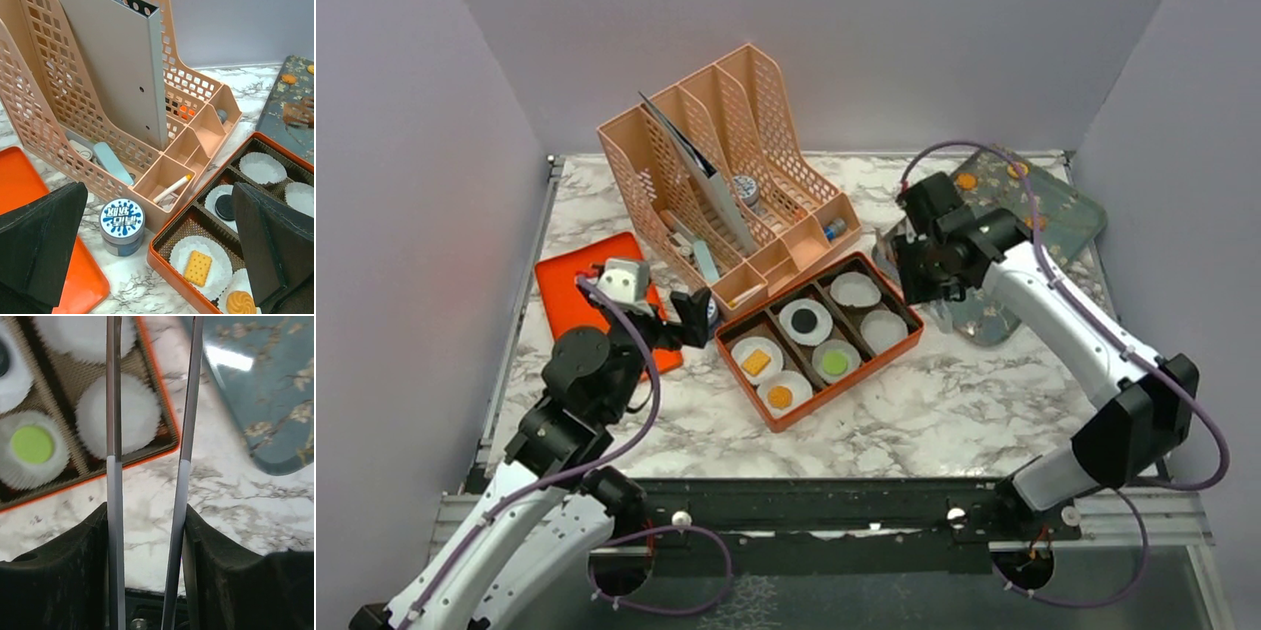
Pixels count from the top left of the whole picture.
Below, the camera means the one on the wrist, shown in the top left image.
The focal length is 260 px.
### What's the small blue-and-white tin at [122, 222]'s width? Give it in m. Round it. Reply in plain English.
The small blue-and-white tin at [122, 222] has a width of 0.06 metres.

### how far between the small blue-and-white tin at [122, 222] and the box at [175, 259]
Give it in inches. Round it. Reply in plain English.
The small blue-and-white tin at [122, 222] and the box at [175, 259] are 4 inches apart.

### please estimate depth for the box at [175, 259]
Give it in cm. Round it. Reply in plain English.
Looking through the camera, the box at [175, 259] is about 40 centimetres away.

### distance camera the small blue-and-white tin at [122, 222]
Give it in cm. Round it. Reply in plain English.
The depth of the small blue-and-white tin at [122, 222] is 36 centimetres.

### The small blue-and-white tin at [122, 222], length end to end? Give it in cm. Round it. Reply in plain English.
Along its longest axis, the small blue-and-white tin at [122, 222] measures 9 centimetres.

